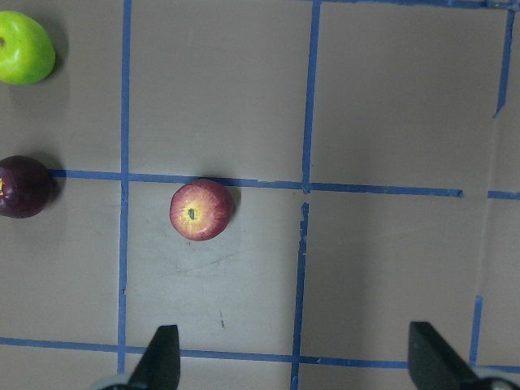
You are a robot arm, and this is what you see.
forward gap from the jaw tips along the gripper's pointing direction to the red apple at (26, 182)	29.1 centimeters.
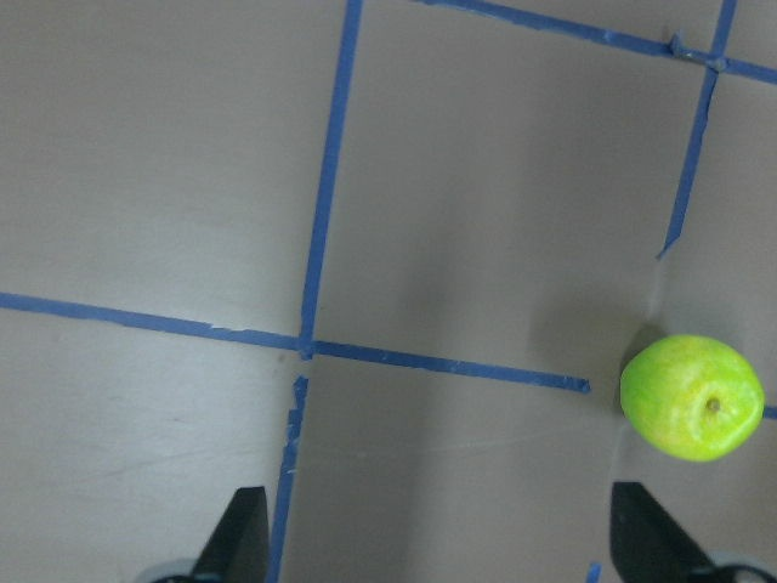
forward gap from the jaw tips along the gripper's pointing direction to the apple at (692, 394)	18.7 centimeters.
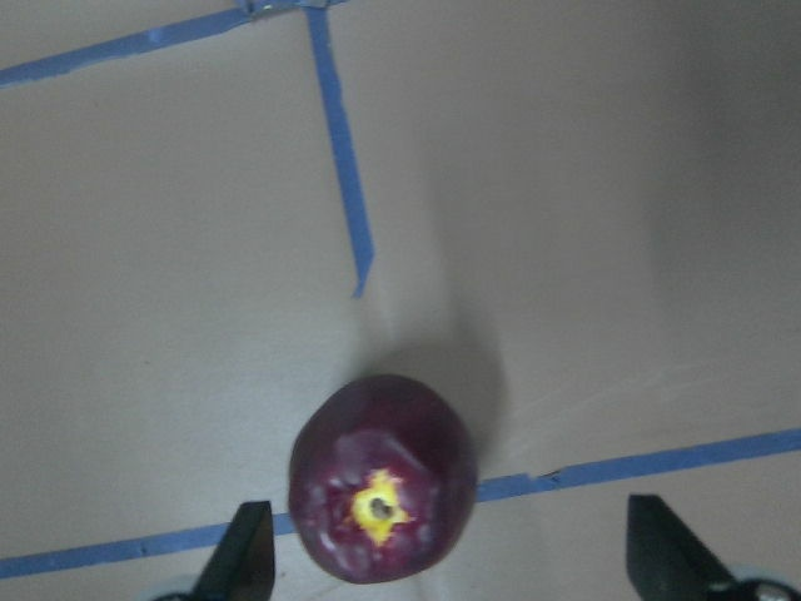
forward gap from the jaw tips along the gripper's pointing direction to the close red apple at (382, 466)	4.2 centimeters.
